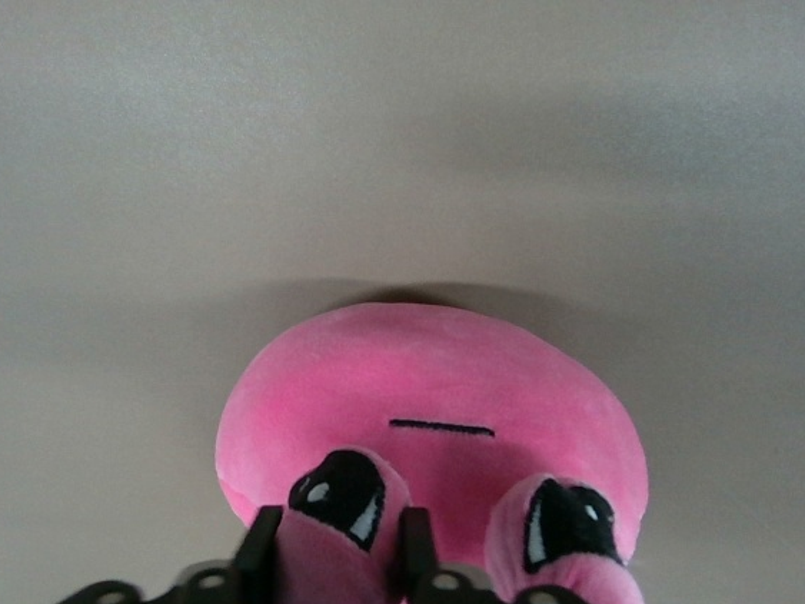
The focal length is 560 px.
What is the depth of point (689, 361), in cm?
29.6
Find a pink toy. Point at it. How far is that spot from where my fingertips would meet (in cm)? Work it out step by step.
Where the fingertips would meet: pixel (340, 559), depth ~ 16.4 cm
Pink toy: pixel (378, 408), depth ~ 19.4 cm
Forward = object depth - fingertip depth = 19.4 - 16.4 = 3.0 cm
Right of the fingertips ~ 1.2 cm
Down from the fingertips ~ -4.2 cm
Total distance = sqrt(forward**2 + right**2 + down**2) = sqrt(3.0**2 + 1.2**2 + (-4.2)**2) = 5.3 cm
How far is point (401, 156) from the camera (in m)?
0.27
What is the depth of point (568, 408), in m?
0.19
